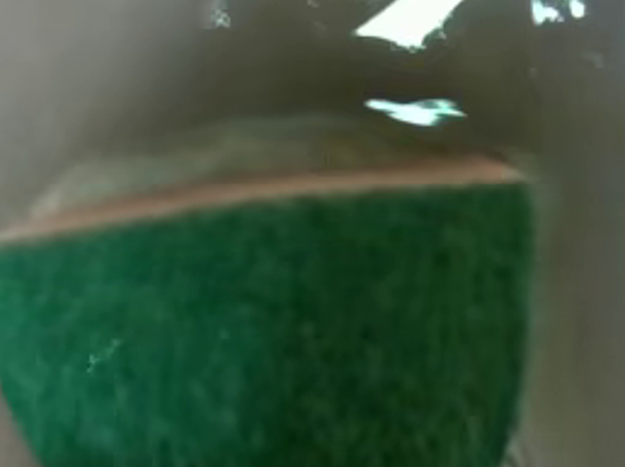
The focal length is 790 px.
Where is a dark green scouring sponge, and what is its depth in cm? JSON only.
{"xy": [255, 349], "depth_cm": 7.4}
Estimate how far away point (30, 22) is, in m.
0.092
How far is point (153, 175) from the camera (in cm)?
9.2
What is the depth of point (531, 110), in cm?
9.3
